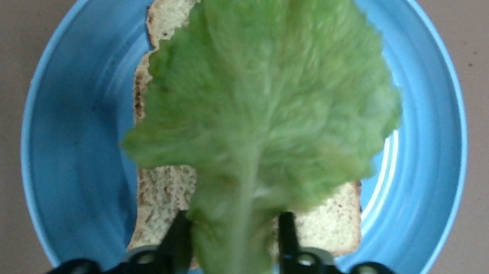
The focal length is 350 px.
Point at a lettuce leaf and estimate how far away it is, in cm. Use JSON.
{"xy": [273, 96], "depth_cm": 14.4}
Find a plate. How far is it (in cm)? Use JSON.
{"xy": [77, 173], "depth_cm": 16.0}
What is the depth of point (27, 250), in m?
0.17
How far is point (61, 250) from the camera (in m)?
0.15
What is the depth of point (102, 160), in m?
0.17
